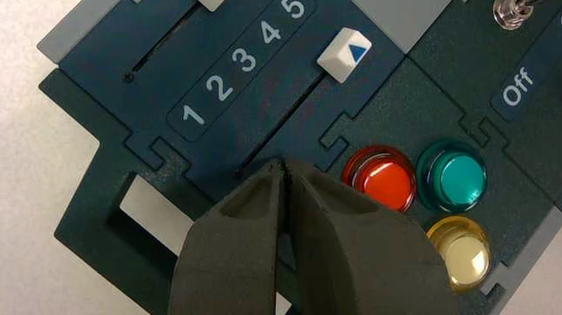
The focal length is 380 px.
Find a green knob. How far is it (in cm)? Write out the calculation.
Pixel: (453, 174)
Endpoints: (451, 140), (451, 212)
Size in pixels = 212 - 140 = 72 px
Real size ~ 3.0 cm
Distance = focal length * real size / size in pixels = 380 * 3.0 / 72 = 15.8 cm
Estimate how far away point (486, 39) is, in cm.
16.8
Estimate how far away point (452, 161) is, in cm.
15.4
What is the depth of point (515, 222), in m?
0.17
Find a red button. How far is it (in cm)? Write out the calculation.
Pixel: (378, 170)
Endpoints: (353, 156), (414, 190)
Size in pixels = sqrt((414 - 353)**2 + (190 - 156)**2) = 70 px
Real size ~ 2.8 cm
Distance = focal length * real size / size in pixels = 380 * 2.8 / 70 = 15.2 cm
